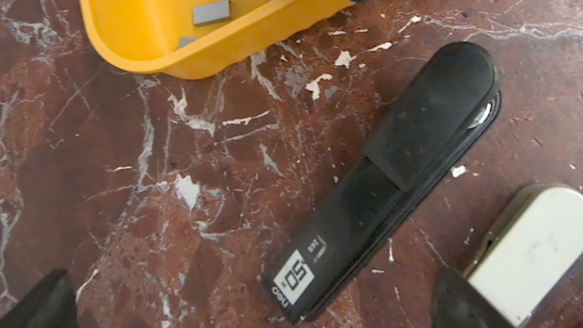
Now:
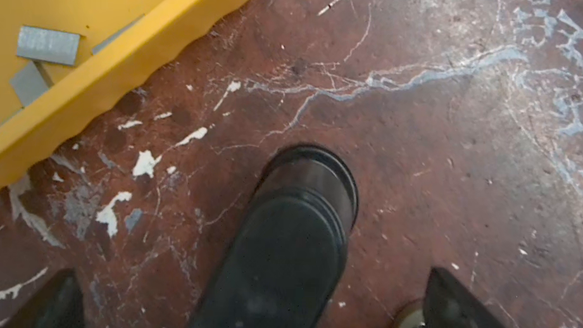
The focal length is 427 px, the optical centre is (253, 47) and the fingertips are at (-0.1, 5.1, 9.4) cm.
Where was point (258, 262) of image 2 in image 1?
[440, 76]
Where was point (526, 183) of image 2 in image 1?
out of view
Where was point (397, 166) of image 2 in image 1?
[535, 90]
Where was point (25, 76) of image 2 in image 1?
out of view
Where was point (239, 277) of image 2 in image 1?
[426, 83]
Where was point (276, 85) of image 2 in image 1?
[447, 22]
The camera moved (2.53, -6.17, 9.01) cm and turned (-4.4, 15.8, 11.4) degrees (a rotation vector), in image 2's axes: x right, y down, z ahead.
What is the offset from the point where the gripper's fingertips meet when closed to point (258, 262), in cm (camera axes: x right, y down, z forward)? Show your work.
In image 1: (440, 76)
Lens distortion: small
With the camera's turn undone = (440, 76) rotated by (4.4, -15.8, -11.4) degrees = (311, 19)
Disparity in y = 19 - 262 = -243 px
Pixels from centre = 19 - 47 = -28 px
Depth = (focal length * move down - pixels from centre * move ahead) / disparity = (427 * (-6.17) - (-28) * 9.01) / (-243) = (-2634.59 - (-252.28)) / (-243) = -2382.31 / (-243) = 9.8 cm
Right of the camera: about 0.1 cm
Down from the camera: about 4.6 cm
From the fingertips = (right, down, depth) - fingertips = (0.1, 4.6, 9.8) - (-0.1, 5.1, 9.4) = (0.2, -0.5, 0.4) cm
Between the fingers? maybe
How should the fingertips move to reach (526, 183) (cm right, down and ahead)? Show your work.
In image 1: out of view, so can't triangulate
Estimated depth: about 15.3 cm
Right of the camera: about 9.8 cm
Down from the camera: about 4.5 cm
From the fingertips = (right, down, depth) - fingertips = (9.8, 4.5, 15.3) - (-0.1, 5.1, 9.4) = (9.9, -0.6, 5.9) cm
Between the fingers? no
